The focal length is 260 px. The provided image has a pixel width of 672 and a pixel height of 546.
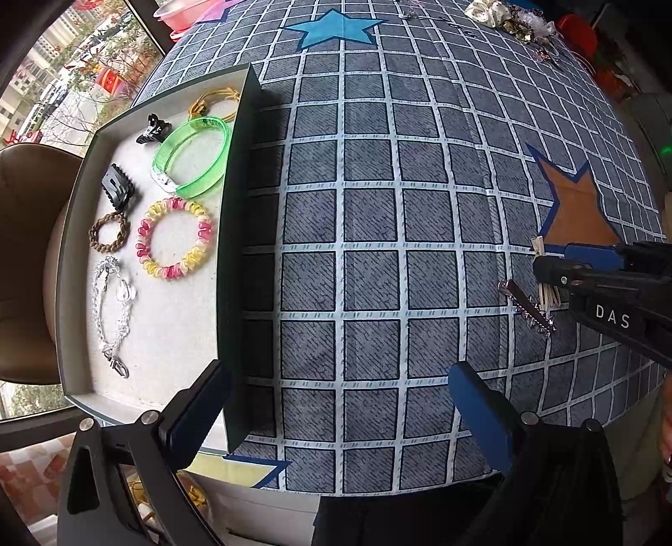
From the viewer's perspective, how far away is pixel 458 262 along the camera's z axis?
0.519 ft

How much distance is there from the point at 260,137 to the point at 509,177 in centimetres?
20.2

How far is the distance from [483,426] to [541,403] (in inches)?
5.39

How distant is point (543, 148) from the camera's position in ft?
0.56

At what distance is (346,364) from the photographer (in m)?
0.15

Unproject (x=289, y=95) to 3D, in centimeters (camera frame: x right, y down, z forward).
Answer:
(-4.2, -15.8, 19.1)

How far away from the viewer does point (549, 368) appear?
0.14 metres

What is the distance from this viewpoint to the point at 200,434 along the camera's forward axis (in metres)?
0.07

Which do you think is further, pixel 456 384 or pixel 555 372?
pixel 555 372

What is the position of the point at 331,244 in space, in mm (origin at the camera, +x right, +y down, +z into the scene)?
(-3, -18, 166)

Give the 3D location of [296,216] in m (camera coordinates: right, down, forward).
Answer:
(-0.027, -0.038, 0.171)

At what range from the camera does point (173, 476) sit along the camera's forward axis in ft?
0.13

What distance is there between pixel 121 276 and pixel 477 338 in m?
0.28

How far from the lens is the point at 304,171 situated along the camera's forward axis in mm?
176

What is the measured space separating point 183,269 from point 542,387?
27.9 centimetres

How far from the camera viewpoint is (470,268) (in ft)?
0.51

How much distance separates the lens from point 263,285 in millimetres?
164

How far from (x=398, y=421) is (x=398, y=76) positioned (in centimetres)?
28.4

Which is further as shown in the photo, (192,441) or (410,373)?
(410,373)

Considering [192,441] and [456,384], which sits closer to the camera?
[192,441]

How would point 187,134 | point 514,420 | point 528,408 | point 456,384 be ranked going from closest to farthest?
point 514,420 < point 456,384 < point 528,408 < point 187,134

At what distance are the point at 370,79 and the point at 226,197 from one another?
0.555 ft

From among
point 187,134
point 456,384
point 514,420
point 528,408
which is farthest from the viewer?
point 187,134
